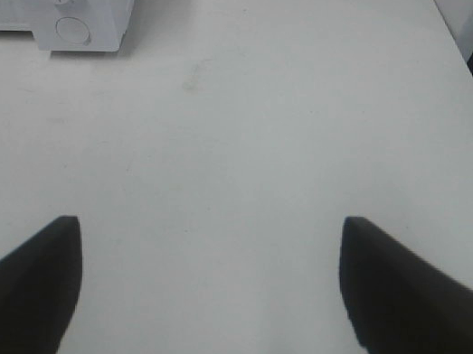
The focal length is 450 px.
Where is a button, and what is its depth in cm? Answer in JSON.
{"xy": [72, 30], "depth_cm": 49.4}
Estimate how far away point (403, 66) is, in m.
0.519
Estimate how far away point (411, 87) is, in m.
0.497
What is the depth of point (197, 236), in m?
0.379
